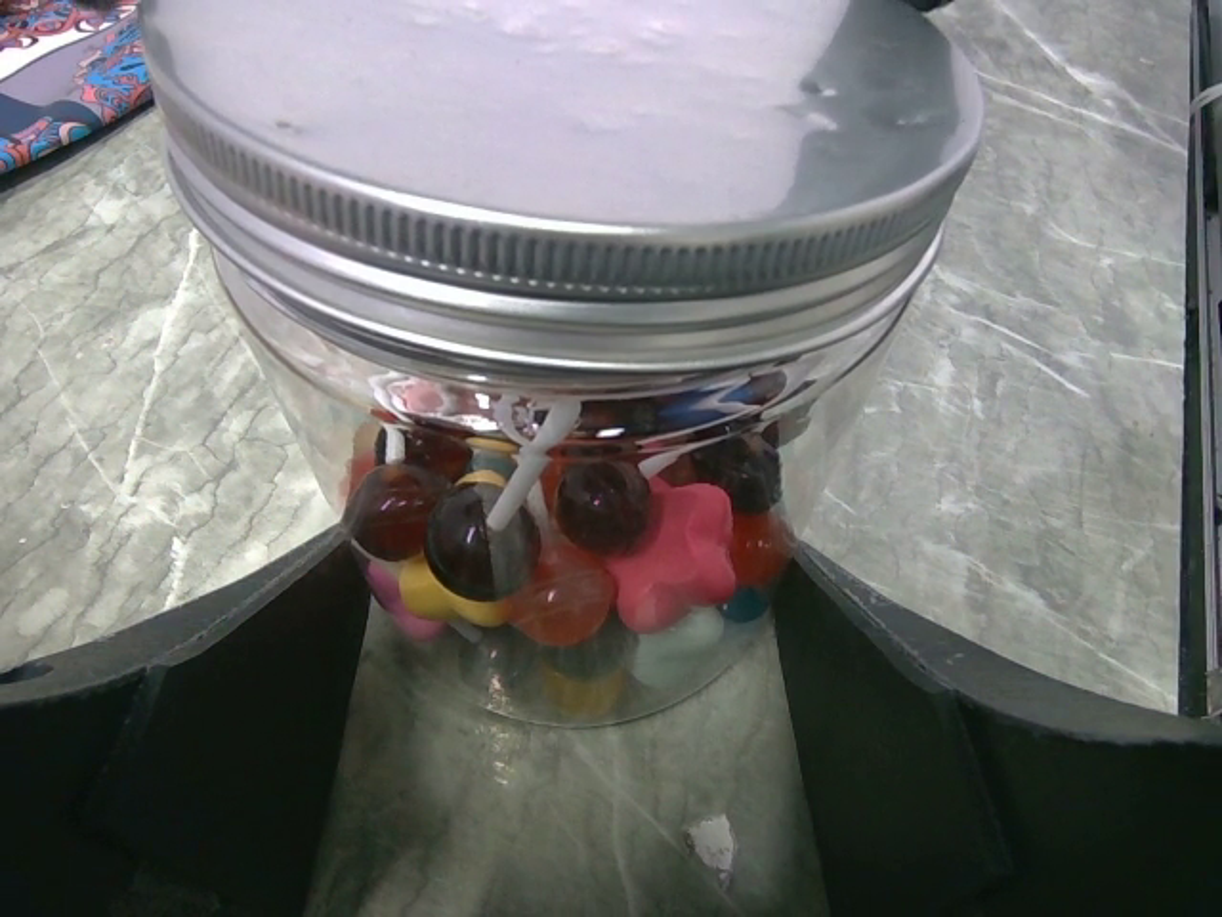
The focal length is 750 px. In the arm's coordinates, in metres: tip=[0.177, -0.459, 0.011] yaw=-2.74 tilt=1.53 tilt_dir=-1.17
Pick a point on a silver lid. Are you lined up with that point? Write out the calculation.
Silver lid: pixel (604, 151)
Where the gripper would land if lowered vertically: (578, 552)
Gap right in the image ≈ 0.001 m
Gap up in the image ≈ -0.022 m, ignoring height (the point only appears above the landing spot because of the viewpoint)
Image right, in the arm's axes = (cos(yaw), sin(yaw)) = (cos(-2.74), sin(-2.74)) = (-0.920, -0.391)
Image up, in the arm's axes = (-sin(yaw), cos(yaw)) = (0.391, -0.920)
Move = gap right × image right + gap up × image up = 0.001 × (-0.920, -0.391) + (-0.022) × (0.391, -0.920) = (-0.010, 0.020) m
New position = tip + move = (0.177, -0.459) + (-0.010, 0.020) = (0.167, -0.439) m
Length of the move = √((-0.010)² + 0.020²) = 0.022 m
Lined up (within 0.02 m)? 0.022 ≥ 0.02, so no
